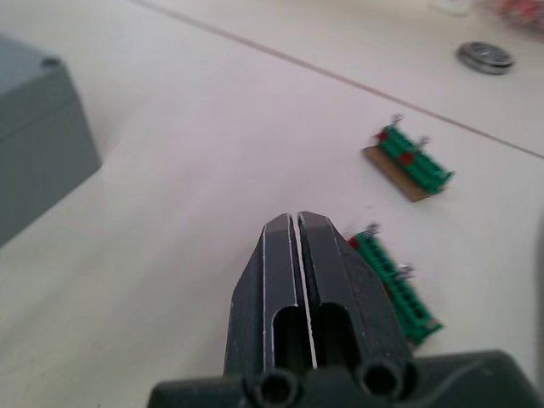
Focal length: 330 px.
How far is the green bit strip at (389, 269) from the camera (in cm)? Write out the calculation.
True size ~ 4.5 cm
Edges: (366, 228), (427, 336)
Apparent size = sqrt((427 - 366)**2 + (336 - 228)**2) = 124 px
Distance = focal length * true size / apparent size = 330 * 4.5 / 124 = 12.0 cm
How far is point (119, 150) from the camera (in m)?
0.160
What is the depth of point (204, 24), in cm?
25.3
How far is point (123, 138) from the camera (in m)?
0.164
